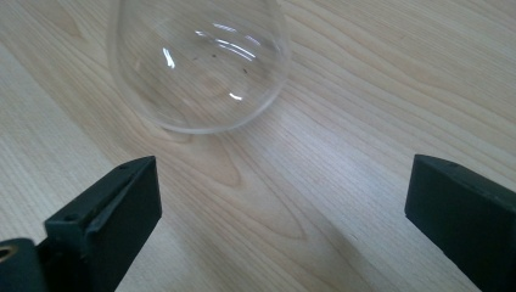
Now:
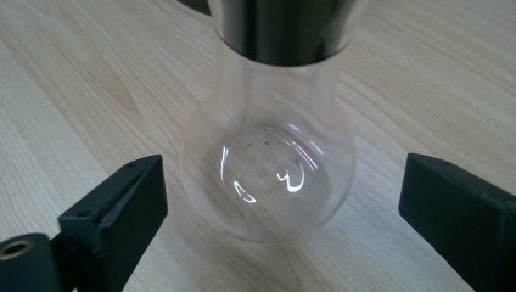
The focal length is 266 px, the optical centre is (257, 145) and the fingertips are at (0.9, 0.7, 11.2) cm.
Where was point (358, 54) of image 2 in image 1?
out of view
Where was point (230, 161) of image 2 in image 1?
[175, 73]
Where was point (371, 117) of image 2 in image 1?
[323, 31]
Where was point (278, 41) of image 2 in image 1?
out of view
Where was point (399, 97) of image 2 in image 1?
[352, 14]
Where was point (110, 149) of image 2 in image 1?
[51, 70]
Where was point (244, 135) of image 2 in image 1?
[189, 49]
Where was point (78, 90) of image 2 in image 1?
[19, 21]
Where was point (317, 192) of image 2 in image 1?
[261, 95]
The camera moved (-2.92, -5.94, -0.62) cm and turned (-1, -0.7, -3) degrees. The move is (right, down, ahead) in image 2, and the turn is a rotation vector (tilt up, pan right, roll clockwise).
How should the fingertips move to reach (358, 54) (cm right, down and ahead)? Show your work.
Match in image 1: out of view, so can't triangulate
Estimated depth ~ 21.6 cm
Right of the camera = (x - centre x) * depth / focal length = (358 - 257) * 21.6 / 266 = 8.2 cm
Down from the camera = (y - centre y) * depth / focal length = (54 - 145) * 21.6 / 266 = -7.4 cm
Offset = (right, down, depth) - fingertips = (8.2, -7.4, 21.6) - (0.9, 0.7, 11.2) = (7.3, -8.1, 10.4) cm
Would the fingertips close on that exact spot? no
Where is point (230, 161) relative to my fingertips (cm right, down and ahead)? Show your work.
Match in image 1: (175, 73)
Lens distortion: small
Without the rotation = (175, 73) rotated by (1, 0.7, 3) degrees = (182, 64)
Shift in y = 64 - 161 = -97 px
Pixels from centre = 64 - 145 = -81 px
Depth = (focal length * move down - pixels from centre * move ahead) / shift = (266 * (-5.94) - (-81) * (-0.62)) / (-97) = (-1580.04 - 50.22) / (-97) = -1630.26 / (-97) = 16.8 cm
Right of the camera = (x - centre x) * depth / focal length = (230 - 257) * 16.8 / 266 = -1.7 cm
Down from the camera = (y - centre y) * depth / focal length = (161 - 145) * 16.8 / 266 = 1.0 cm
Offset = (right, down, depth) - fingertips = (-1.7, 1.0, 16.8) - (0.9, 0.7, 11.2) = (-2.6, 0.3, 5.6) cm
Would the fingertips close on that exact spot? no
